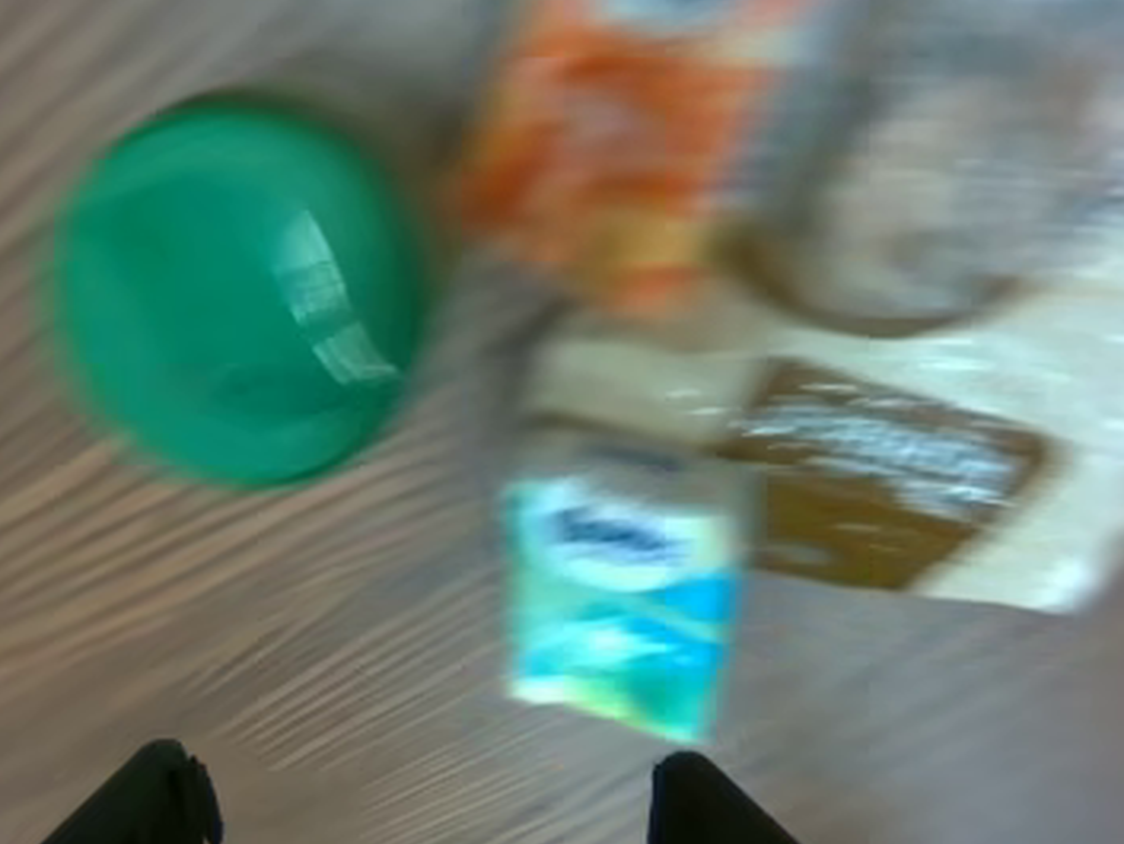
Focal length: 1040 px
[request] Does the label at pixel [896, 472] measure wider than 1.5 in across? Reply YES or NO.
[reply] YES.
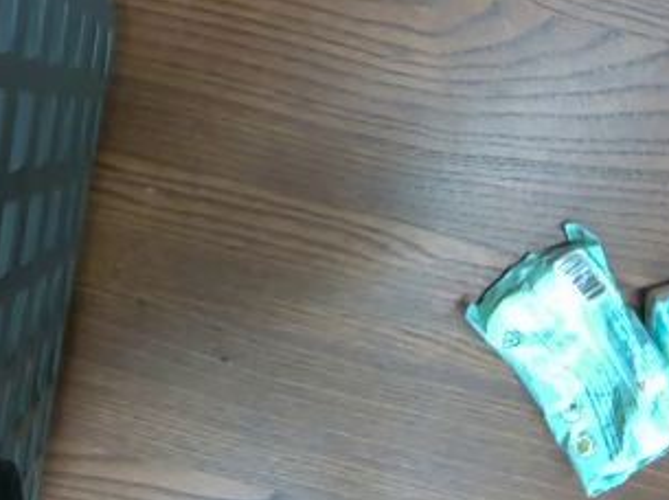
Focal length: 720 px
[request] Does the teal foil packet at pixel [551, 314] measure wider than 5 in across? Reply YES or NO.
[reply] NO.
